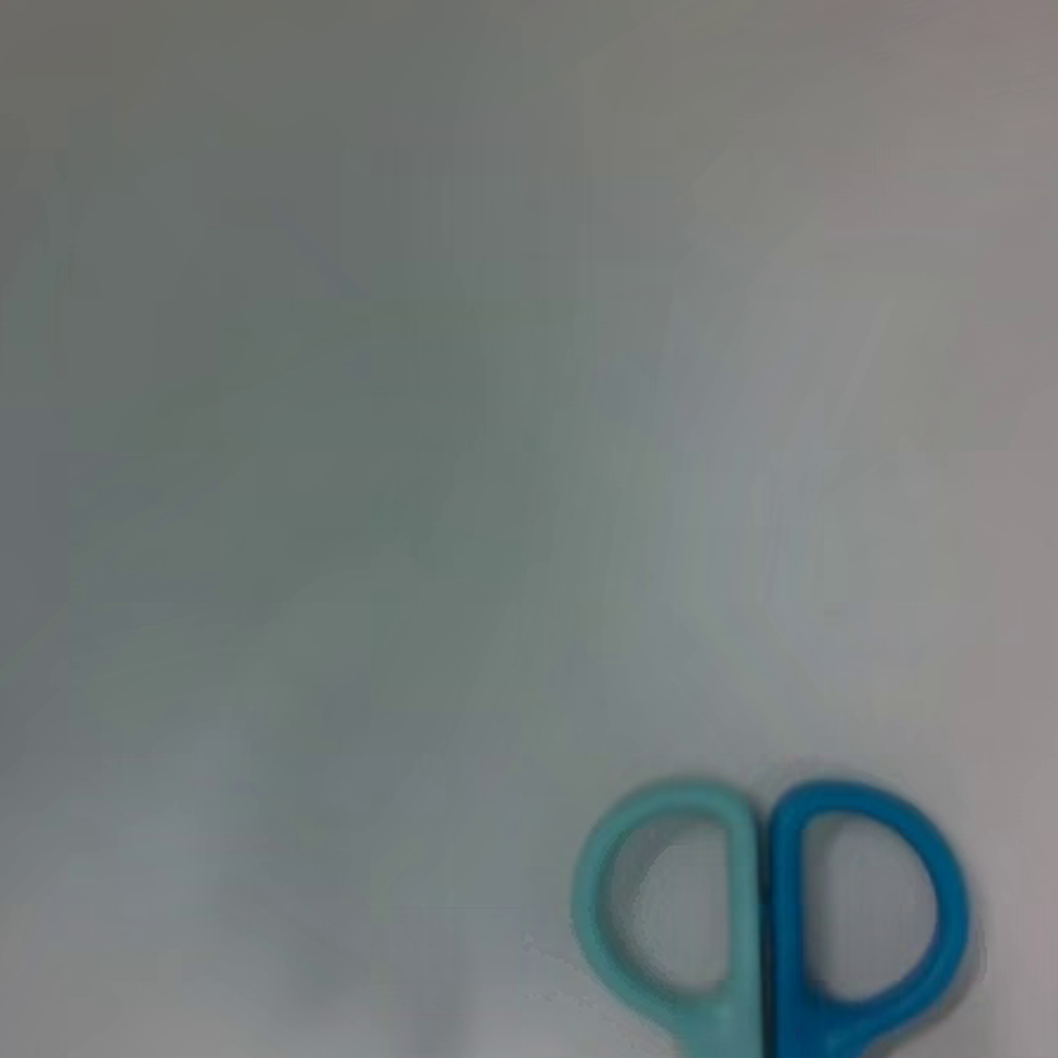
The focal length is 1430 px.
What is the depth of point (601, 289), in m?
0.215
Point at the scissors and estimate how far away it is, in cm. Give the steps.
Position in the image: (773, 1047)
Endpoints: (586, 955), (962, 955)
Size in pixels = 962 − 586 = 376 px
Real size ≈ 5.1 cm
Depth = focal length × real size ÷ size in pixels = 1430 × 5.1 ÷ 376 = 19.4 cm
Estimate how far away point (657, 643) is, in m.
0.212
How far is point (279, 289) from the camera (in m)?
0.227
